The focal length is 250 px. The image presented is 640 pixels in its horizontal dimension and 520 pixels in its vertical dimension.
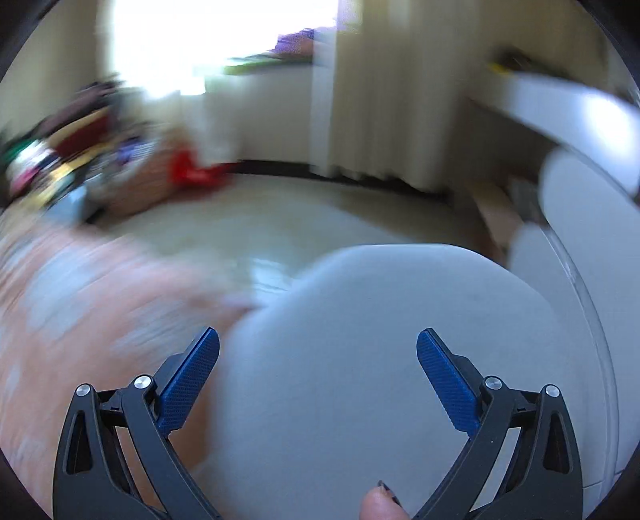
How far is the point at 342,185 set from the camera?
1.250 metres

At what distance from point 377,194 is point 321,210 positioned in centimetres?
34.1

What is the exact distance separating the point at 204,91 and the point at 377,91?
857 mm

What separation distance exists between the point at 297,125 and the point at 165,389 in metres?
1.317

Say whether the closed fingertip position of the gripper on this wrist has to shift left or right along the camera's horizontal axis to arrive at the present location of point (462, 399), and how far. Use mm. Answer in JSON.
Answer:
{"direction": "right", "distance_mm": 50}

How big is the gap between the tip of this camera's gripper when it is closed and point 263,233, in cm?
84.7

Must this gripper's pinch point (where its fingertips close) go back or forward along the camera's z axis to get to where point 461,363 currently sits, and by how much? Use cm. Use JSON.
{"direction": "back", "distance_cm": 5.1}

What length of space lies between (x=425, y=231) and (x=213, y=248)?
868 mm

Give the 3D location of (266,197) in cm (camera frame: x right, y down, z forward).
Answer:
(-25.1, -31.2, 113.5)

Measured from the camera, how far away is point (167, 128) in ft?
3.371

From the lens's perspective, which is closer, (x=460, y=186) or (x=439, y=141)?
(x=439, y=141)

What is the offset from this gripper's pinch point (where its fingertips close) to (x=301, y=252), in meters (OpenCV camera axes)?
(-0.061, -0.073, 0.736)

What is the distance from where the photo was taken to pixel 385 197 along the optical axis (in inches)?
46.85

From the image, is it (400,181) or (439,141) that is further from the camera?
(400,181)

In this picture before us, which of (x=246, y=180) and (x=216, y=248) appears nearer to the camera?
(x=216, y=248)

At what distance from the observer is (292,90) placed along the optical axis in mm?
1020

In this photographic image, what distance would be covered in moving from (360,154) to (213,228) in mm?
747

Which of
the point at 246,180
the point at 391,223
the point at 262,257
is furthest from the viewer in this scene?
the point at 246,180

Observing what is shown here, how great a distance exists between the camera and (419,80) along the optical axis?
76.1cm

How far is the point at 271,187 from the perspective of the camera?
3.962ft

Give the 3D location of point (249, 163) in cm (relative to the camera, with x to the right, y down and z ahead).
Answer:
(-38.9, -55.8, 127.1)

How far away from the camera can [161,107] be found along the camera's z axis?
3.449ft

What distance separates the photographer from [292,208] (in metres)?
1.072

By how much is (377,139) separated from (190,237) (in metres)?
0.934

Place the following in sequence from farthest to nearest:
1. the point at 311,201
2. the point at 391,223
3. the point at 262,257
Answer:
the point at 311,201 > the point at 391,223 > the point at 262,257

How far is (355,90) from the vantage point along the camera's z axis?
0.875 meters

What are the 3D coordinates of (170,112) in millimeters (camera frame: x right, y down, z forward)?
(-896, -907, 1076)
